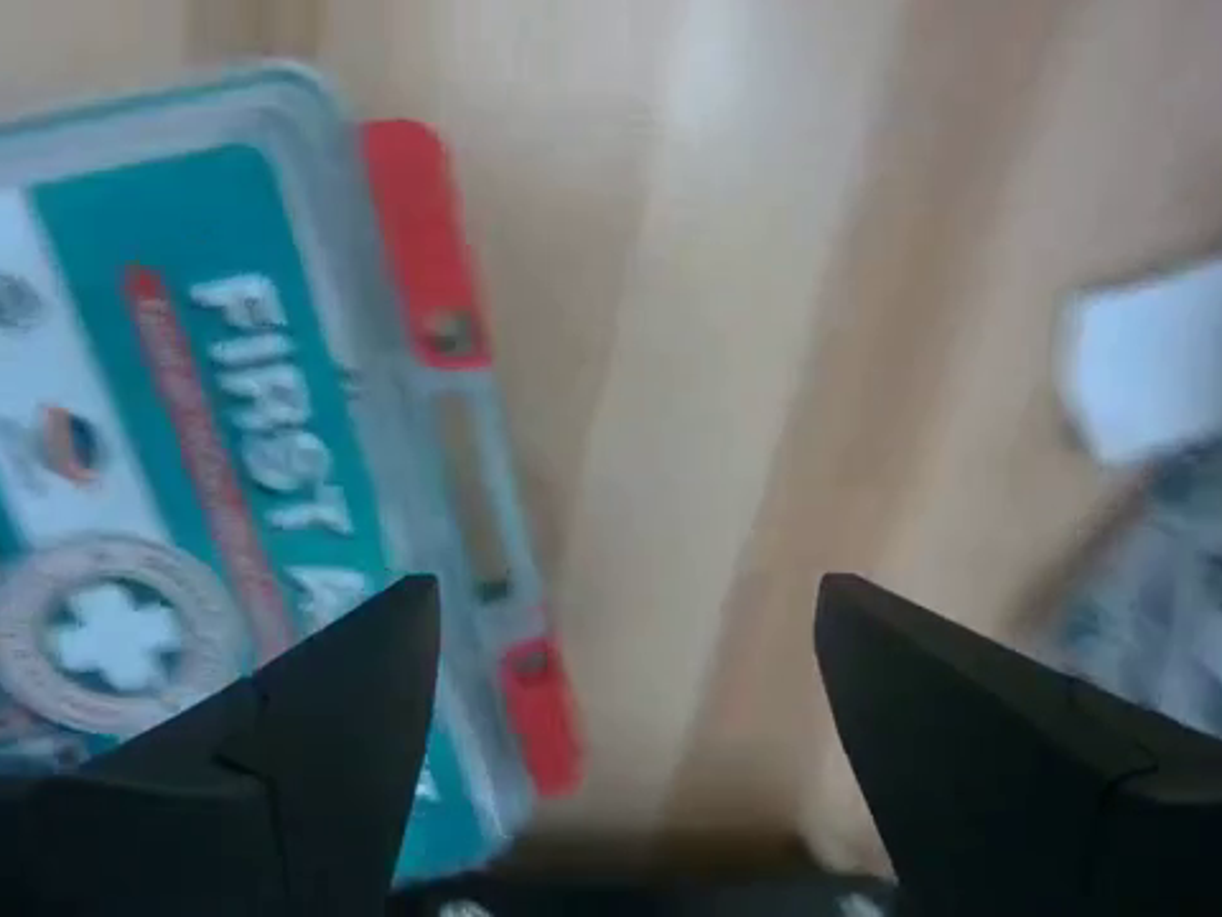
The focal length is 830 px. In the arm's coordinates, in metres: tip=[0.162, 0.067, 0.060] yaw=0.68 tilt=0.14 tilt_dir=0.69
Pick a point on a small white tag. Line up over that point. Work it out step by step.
Small white tag: pixel (1159, 357)
Where the gripper would land: (550, 430)
Offset right in the image ≈ 0.145 m
Offset up in the image ≈ 0.013 m
Image right, in the arm's axes = (cos(yaw), sin(yaw)) = (cos(0.68), sin(0.68)) = (0.778, 0.629)
Image up, in the arm's axes = (-sin(yaw), cos(yaw)) = (-0.629, 0.778)
Move = offset right * image right + offset up * image up = 0.145 * (0.778, 0.629) + 0.013 * (-0.629, 0.778) = (0.105, 0.101) m
New position = tip + move = (0.162, 0.067) + (0.105, 0.101) = (0.267, 0.168) m
Length of the move = sqrt(0.105^2 + 0.101^2) = 0.146 m
Lined up before the move (within 0.02 m)? 0.146 >= 0.02, so no
